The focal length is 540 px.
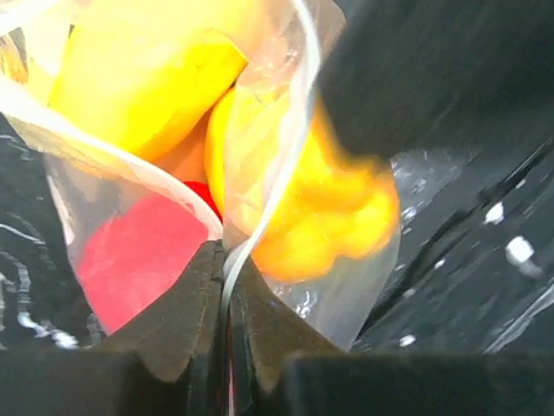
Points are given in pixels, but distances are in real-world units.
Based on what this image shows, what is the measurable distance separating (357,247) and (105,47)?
11.2cm

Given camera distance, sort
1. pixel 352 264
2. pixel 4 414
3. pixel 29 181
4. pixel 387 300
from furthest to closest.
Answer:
pixel 387 300, pixel 29 181, pixel 352 264, pixel 4 414

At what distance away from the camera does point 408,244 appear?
34.5 centimetres

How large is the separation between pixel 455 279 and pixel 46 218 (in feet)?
0.83

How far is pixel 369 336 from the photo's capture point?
344mm

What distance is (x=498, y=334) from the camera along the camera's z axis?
35.3 cm

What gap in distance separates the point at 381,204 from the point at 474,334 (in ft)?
0.66

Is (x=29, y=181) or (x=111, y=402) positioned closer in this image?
(x=111, y=402)

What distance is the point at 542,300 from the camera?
356mm

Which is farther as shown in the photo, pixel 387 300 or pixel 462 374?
pixel 387 300

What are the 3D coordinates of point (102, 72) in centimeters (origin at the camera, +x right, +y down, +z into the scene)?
(-6.0, -4.7, 18.0)

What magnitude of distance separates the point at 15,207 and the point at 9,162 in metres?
0.03

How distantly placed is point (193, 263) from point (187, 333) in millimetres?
41

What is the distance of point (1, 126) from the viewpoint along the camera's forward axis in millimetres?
303

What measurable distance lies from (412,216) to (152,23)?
215 millimetres

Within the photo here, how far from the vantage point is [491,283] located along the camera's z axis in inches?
13.85

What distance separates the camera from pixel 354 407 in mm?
32

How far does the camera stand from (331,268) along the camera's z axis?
20.0 cm

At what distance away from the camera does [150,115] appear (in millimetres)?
189

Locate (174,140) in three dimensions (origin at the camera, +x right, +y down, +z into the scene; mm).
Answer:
(-39, -26, 201)

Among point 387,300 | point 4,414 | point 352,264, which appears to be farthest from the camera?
point 387,300

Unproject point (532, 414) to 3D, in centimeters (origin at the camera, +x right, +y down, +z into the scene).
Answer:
(1.5, 1.2, 3.2)

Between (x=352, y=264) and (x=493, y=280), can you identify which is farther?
(x=493, y=280)
